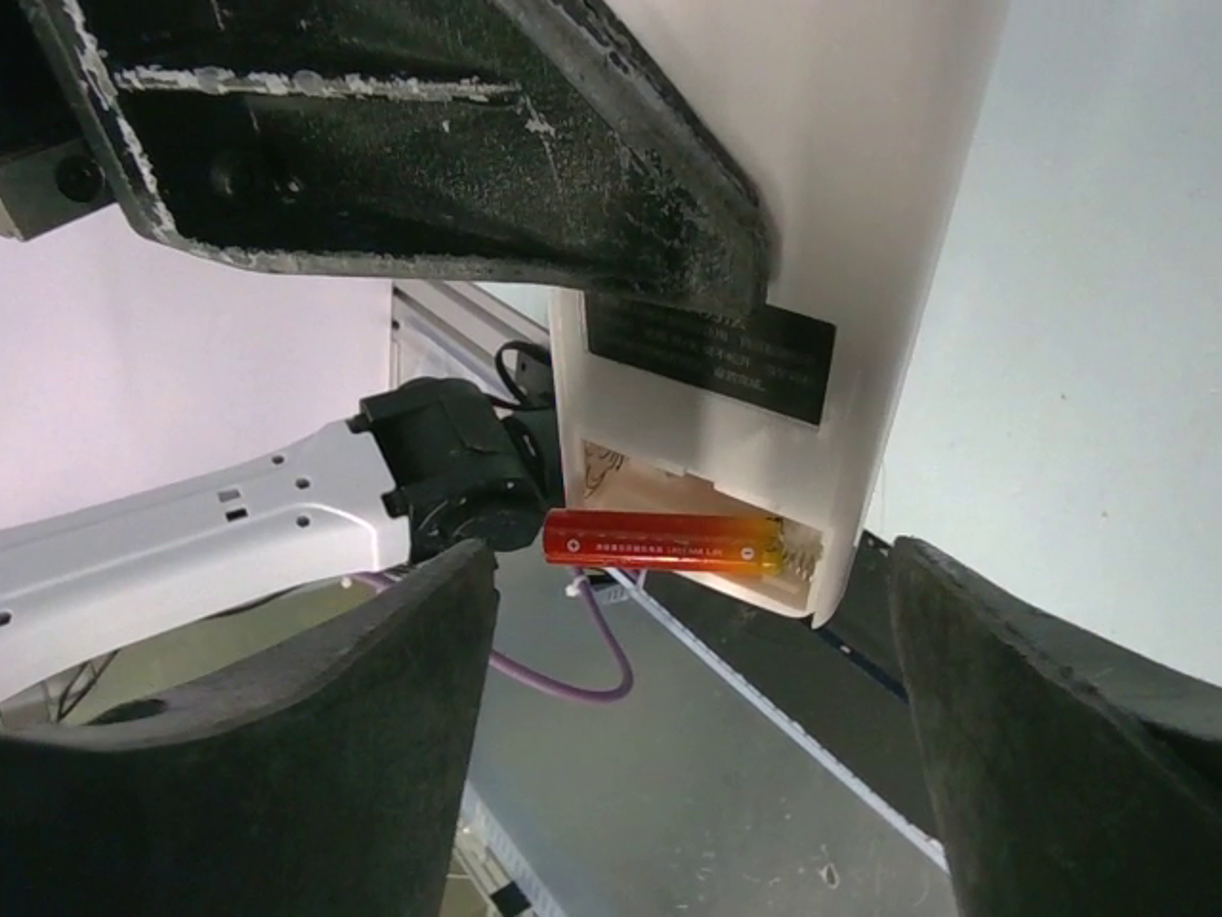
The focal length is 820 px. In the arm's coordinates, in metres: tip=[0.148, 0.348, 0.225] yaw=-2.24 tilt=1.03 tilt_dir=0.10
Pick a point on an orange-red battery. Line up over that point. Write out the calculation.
Orange-red battery: pixel (732, 545)
Spot straight below the gripper: (1151, 427)
Error right in the image ≈ 0.013 m (as if seen from straight overhead; perspective puts the point's pixel left of the landing spot)
Error up in the image ≈ 0.006 m (as if seen from straight overhead; perspective puts the point's pixel below the landing spot)
Image right, in the arm's axes = (cos(yaw), sin(yaw)) = (cos(-2.24), sin(-2.24)) = (-0.620, -0.784)
Image up, in the arm's axes = (-sin(yaw), cos(yaw)) = (0.784, -0.620)
Move = error right × image right + error up × image up = 0.013 × (-0.620, -0.784) + 0.006 × (0.784, -0.620) = (-0.003, -0.014) m
New position = tip + move = (0.148, 0.348) + (-0.003, -0.014) = (0.145, 0.334) m
Distance to move = √((-0.003)² + (-0.014)²) = 0.014 m
Lined up before the move (within 0.02 m)? 0.014 < 0.02, so yes
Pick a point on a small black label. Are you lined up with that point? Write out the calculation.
Small black label: pixel (753, 358)
Spot straight below the gripper: (1151, 427)
Error right in the image ≈ 0.032 m (as if seen from straight overhead; perspective puts the point's pixel left of the landing spot)
Error up in the image ≈ 0.039 m
Image right, in the arm's axes = (cos(yaw), sin(yaw)) = (cos(-2.24), sin(-2.24)) = (-0.620, -0.784)
Image up, in the arm's axes = (-sin(yaw), cos(yaw)) = (0.784, -0.620)
Move = error right × image right + error up × image up = 0.032 × (-0.620, -0.784) + 0.039 × (0.784, -0.620) = (0.011, -0.049) m
New position = tip + move = (0.148, 0.348) + (0.011, -0.049) = (0.159, 0.299) m
Distance to move = √(0.011² + (-0.049)²) = 0.050 m
Lined up (within 0.02 m)? 0.050 ≥ 0.02, so no
